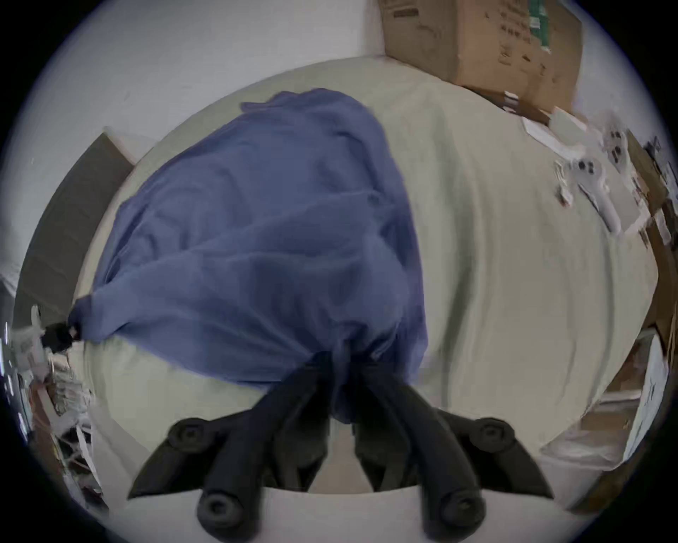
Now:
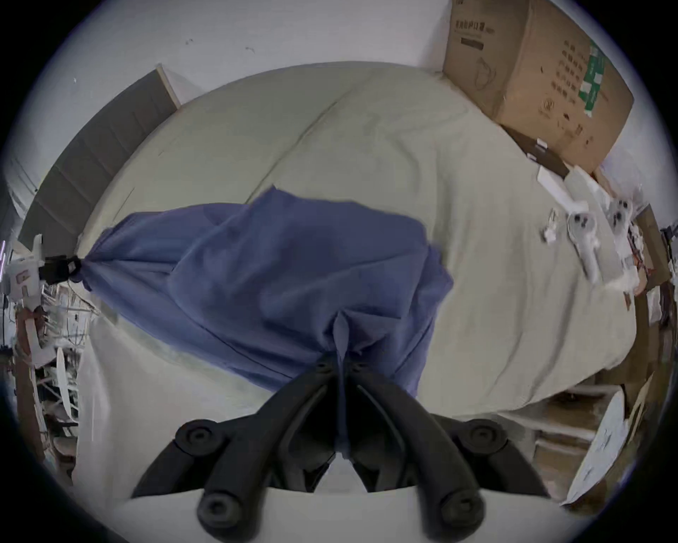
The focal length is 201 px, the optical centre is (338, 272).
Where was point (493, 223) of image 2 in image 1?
[510, 198]
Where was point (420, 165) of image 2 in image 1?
[400, 150]
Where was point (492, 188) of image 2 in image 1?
[491, 156]
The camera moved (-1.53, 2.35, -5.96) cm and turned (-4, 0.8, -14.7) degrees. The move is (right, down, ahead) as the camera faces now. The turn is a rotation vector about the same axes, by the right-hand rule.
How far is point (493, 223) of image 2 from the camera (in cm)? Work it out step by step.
Match in image 1: (510, 198)
Lens distortion: too large to triangulate
Depth by eye ≈ 19.5 cm
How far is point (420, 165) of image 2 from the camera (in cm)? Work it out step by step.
Match in image 1: (400, 150)
Lens distortion: too large to triangulate
Depth by eye ≈ 23.6 cm
